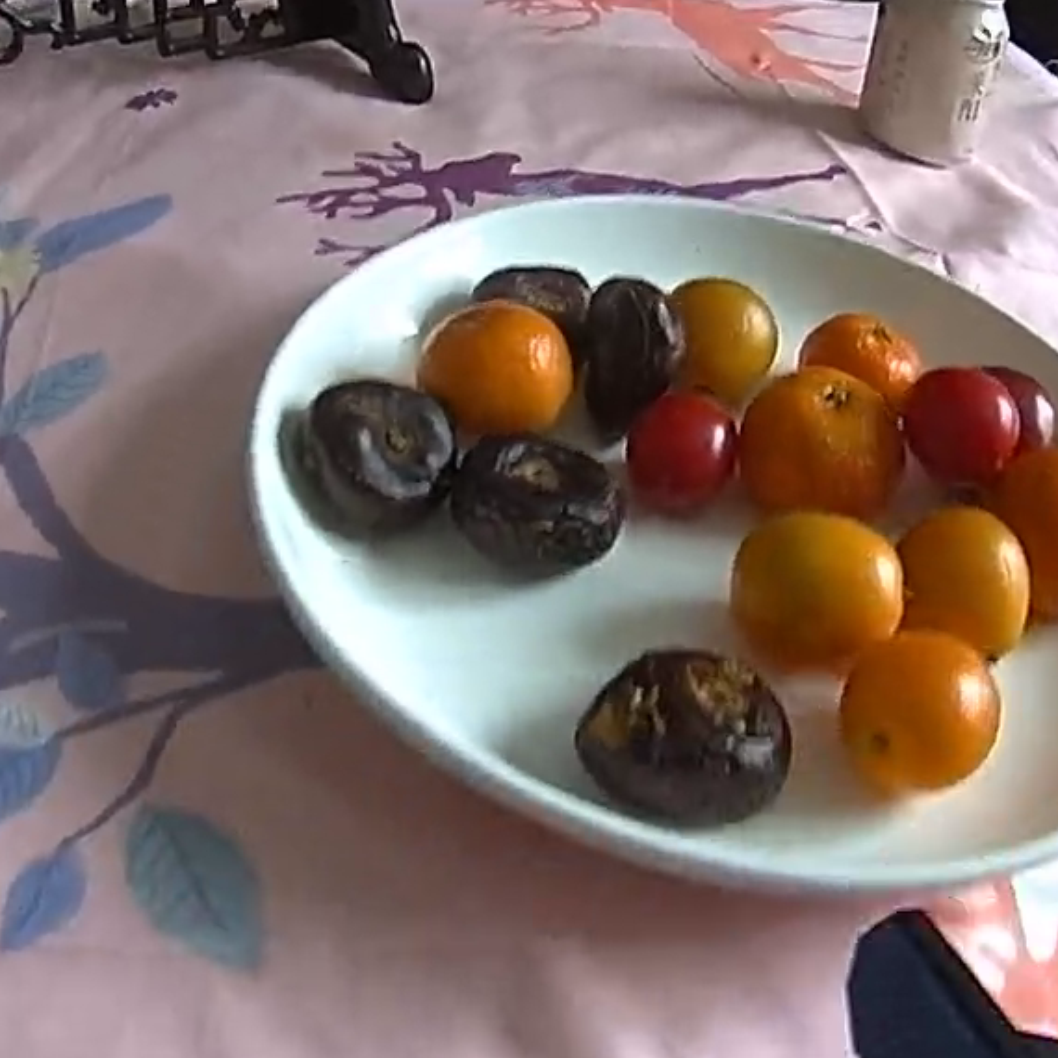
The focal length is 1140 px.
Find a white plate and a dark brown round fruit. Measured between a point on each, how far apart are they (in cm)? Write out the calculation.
White plate: at (481, 665), depth ≈ 25.9 cm
Dark brown round fruit: at (687, 741), depth ≈ 21.9 cm
Difference in the image plane ≈ 4.0 cm
Depth difference = 25.9 - 21.9 = 4.0 cm
Total distance = √(difference in the image plane² + depth difference²) = √(4.0² + 4.0²) = 5.7 cm
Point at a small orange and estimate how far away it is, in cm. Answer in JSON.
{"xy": [916, 708], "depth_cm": 21.8}
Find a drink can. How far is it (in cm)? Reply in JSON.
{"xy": [936, 54], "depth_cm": 44.1}
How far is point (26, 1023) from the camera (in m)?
0.207
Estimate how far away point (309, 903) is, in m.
0.228
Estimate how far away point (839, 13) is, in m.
0.638
